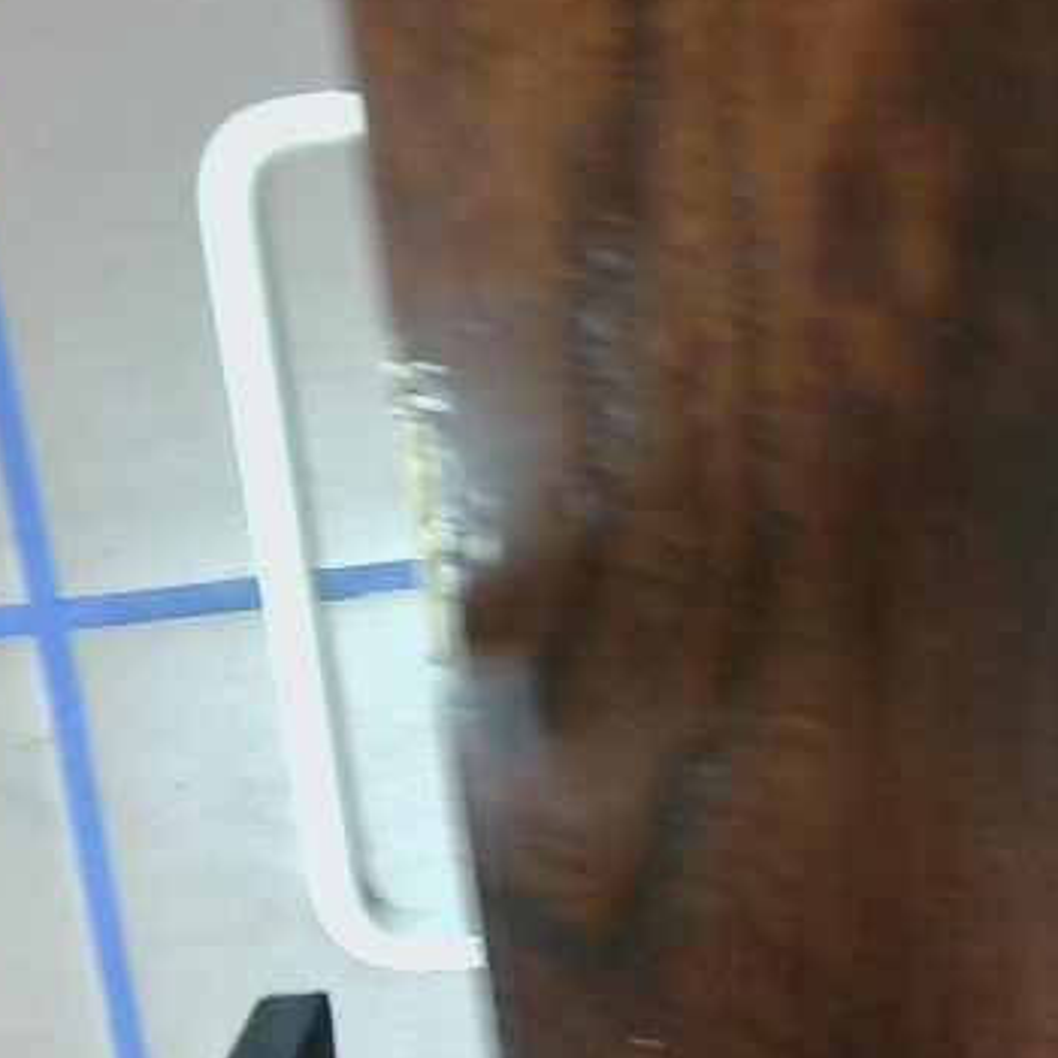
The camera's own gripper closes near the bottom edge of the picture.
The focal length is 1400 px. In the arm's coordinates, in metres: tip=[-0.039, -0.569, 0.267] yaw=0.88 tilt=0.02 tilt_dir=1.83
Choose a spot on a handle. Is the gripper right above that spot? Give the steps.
Handle: at (388, 935)
Spot straight below the gripper: (682, 615)
Gap right in the picture: about -0.096 m
Gap up in the picture: about -0.101 m
Picture right, in the arm's axes = (cos(yaw), sin(yaw)) = (cos(0.88), sin(0.88)) = (0.637, 0.771)
Picture up, in the arm's axes = (-sin(yaw), cos(yaw)) = (-0.771, 0.637)
Move = gap right * picture right + gap up * picture up = -0.096 * (0.637, 0.771) + (-0.101) * (-0.771, 0.637) = (0.017, -0.138) m
New position = tip + move = (-0.039, -0.569) + (0.017, -0.138) = (-0.022, -0.707) m
Length of the move = sqrt(0.017^2 + (-0.138)^2) = 0.139 m
Lined up (within 0.02 m)? 0.139 >= 0.02, so no
